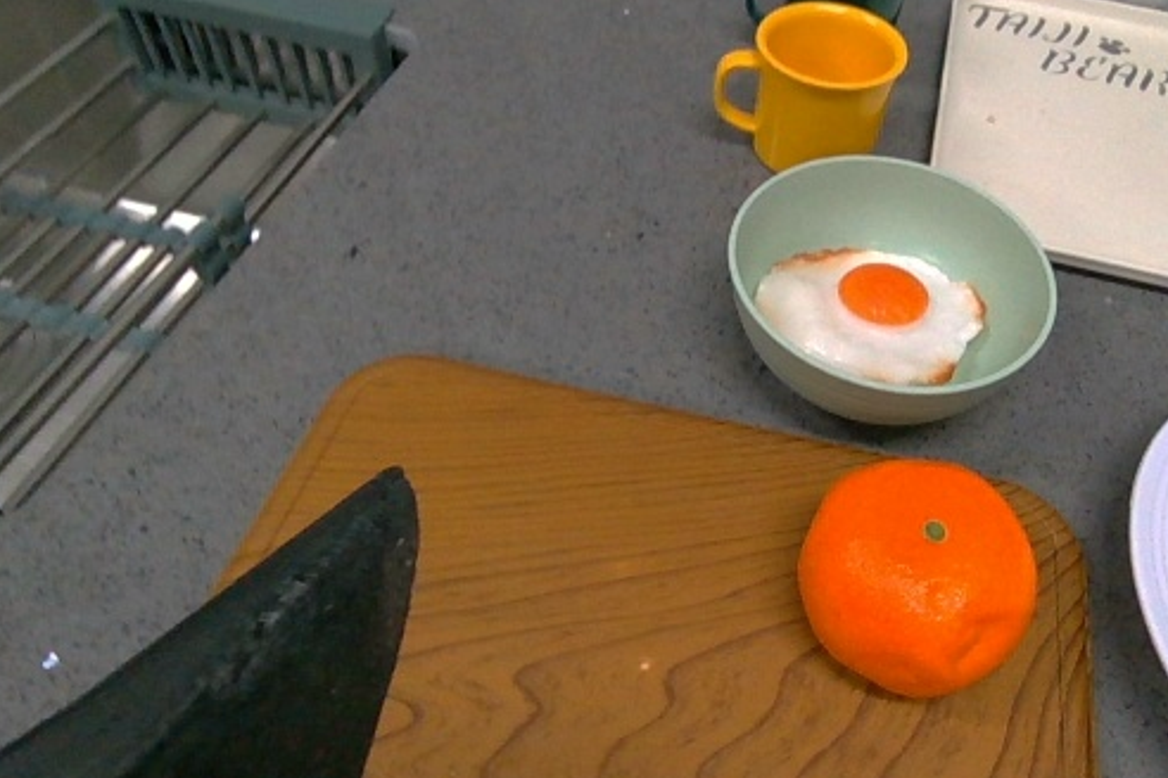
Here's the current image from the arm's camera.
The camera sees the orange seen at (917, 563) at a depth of 28.4 cm.
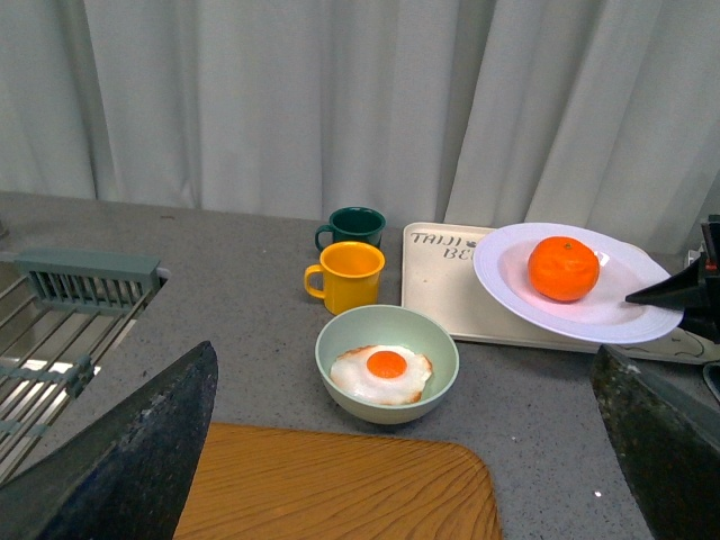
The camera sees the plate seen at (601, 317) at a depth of 48.2 cm.
